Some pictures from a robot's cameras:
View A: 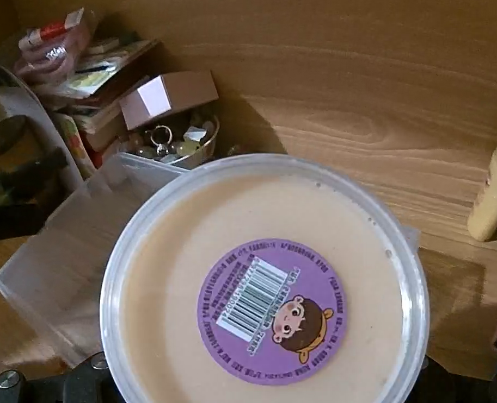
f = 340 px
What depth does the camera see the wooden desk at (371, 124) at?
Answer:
28.7 cm
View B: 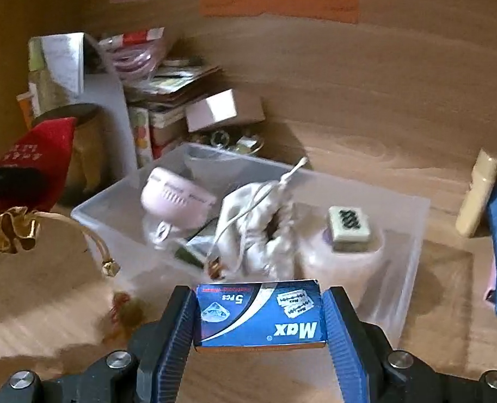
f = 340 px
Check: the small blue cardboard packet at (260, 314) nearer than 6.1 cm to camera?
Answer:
No
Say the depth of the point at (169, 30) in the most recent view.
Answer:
43.4 cm
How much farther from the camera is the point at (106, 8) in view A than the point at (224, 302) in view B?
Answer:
20.2 cm
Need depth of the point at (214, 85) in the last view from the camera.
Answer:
44.8 cm
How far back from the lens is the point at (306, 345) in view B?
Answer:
10.7 cm
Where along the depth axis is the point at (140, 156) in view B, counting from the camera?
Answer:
41.4 cm
